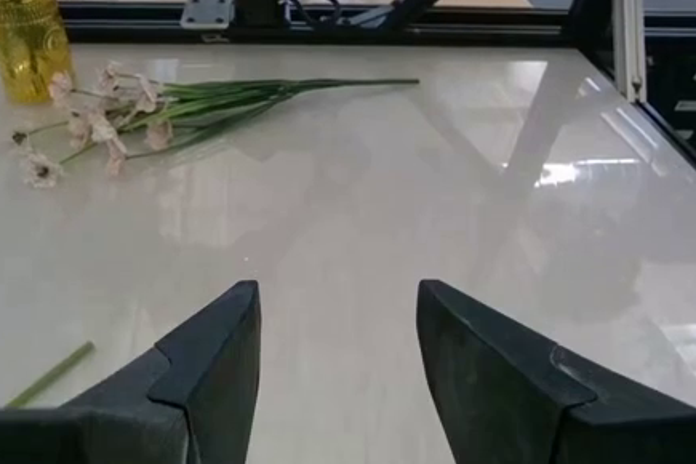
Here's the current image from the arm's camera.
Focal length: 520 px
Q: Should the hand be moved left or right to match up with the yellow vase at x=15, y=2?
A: Left
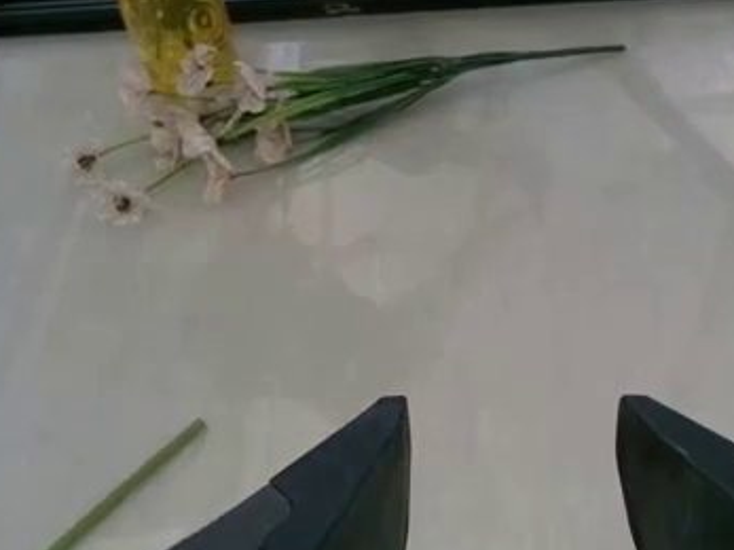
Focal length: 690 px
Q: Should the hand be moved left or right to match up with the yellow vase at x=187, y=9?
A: Left
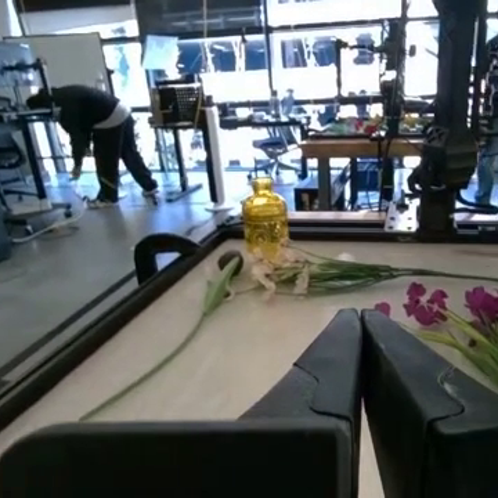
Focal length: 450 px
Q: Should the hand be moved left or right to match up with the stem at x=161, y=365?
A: Left
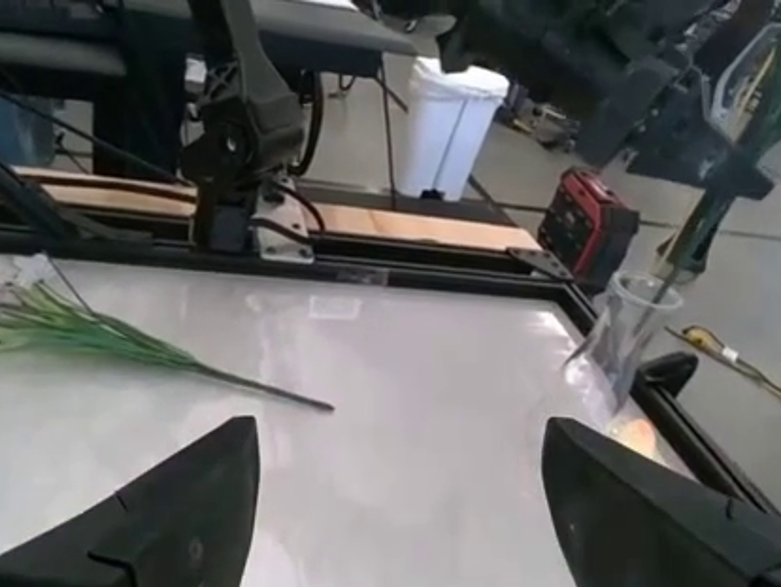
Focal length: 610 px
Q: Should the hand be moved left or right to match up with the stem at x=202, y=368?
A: Left
